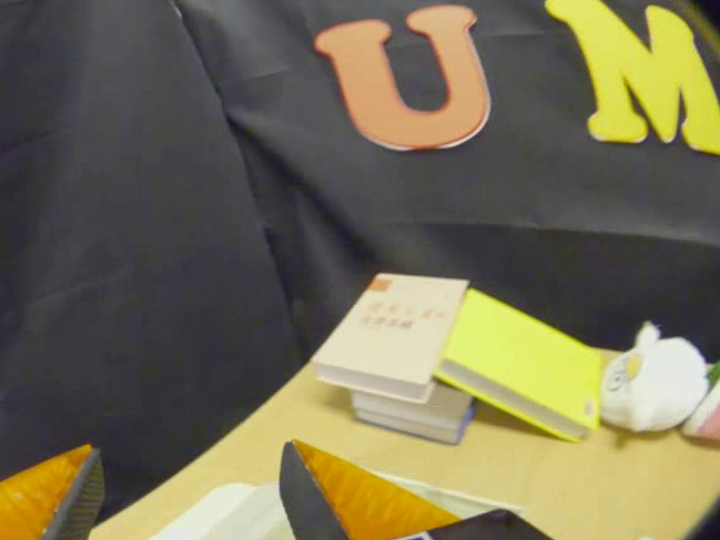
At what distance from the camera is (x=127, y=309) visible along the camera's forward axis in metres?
0.725

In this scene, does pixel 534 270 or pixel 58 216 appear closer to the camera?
pixel 58 216

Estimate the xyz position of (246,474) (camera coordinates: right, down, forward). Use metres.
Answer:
(-0.125, 0.310, 0.461)

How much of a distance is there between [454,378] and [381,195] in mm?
482

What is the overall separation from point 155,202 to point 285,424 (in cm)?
56.2

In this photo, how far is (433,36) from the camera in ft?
2.027

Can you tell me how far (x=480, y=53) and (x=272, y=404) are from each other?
774 mm

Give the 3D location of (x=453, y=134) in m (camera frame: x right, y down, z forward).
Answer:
(0.196, -0.278, 0.712)

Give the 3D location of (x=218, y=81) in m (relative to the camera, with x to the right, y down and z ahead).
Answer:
(-0.295, -0.528, 0.845)

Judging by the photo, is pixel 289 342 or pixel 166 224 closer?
pixel 166 224

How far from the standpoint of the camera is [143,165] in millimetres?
716

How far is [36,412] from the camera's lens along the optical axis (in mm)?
573

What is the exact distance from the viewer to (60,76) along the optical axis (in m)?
0.540

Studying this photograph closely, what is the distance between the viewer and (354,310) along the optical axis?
2.096 feet

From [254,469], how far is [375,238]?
0.588 m

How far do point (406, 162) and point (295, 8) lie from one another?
43.7 centimetres

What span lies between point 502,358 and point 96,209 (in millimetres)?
757

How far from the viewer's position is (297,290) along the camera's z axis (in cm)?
107.4

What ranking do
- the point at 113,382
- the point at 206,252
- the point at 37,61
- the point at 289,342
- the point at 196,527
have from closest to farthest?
1. the point at 196,527
2. the point at 37,61
3. the point at 113,382
4. the point at 206,252
5. the point at 289,342

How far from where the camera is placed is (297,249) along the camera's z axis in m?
1.020

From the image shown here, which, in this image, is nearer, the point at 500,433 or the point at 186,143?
the point at 500,433

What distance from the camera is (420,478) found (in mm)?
451

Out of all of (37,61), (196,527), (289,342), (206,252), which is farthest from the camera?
(289,342)
